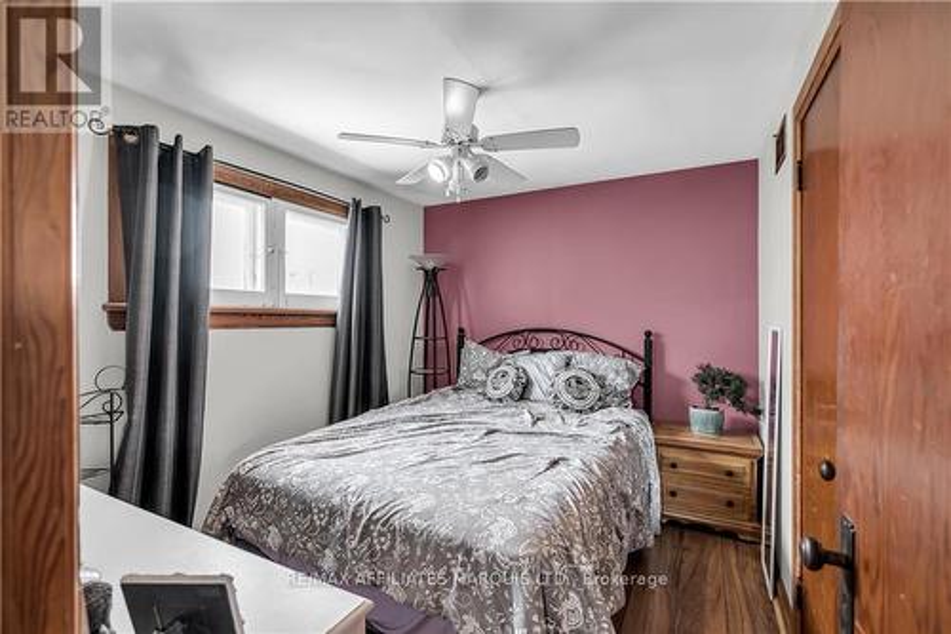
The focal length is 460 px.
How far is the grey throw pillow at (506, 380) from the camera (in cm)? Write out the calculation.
Edges: (485, 382), (527, 382)
Physical size ≈ 30.6 cm
Size in pixels = 527 − 485 = 42 px
Distance from the camera = focal length × physical size ÷ size in pixels = 460 × 30.6 ÷ 42 = 335.1 cm
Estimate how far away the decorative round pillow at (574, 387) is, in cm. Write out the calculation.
Edges: (552, 389), (603, 389)
Physical size ≈ 33.6 cm
Size in pixels = 603 − 552 = 51 px
Distance from the camera = focal length × physical size ÷ size in pixels = 460 × 33.6 ÷ 51 = 303.1 cm
